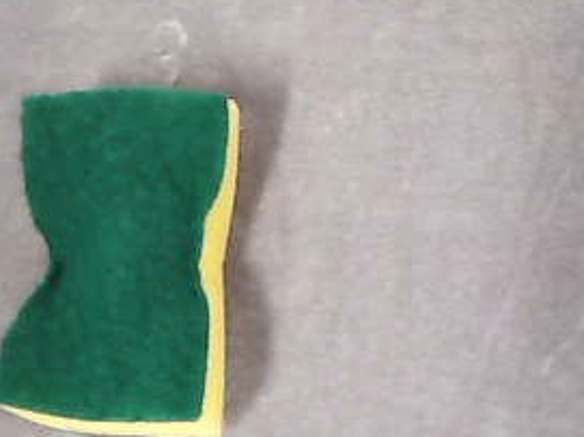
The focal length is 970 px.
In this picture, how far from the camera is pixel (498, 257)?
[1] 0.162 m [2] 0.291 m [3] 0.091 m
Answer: [2]
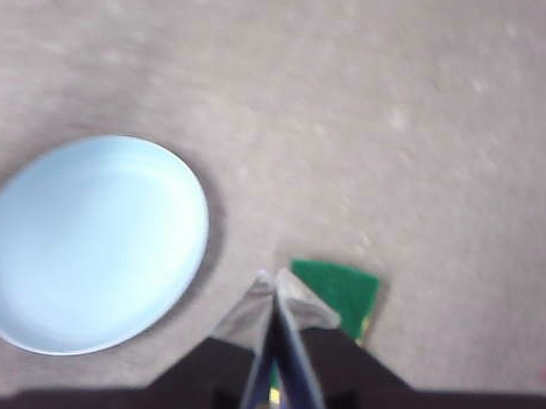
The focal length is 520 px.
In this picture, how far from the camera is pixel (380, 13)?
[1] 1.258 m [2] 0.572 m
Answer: [2]
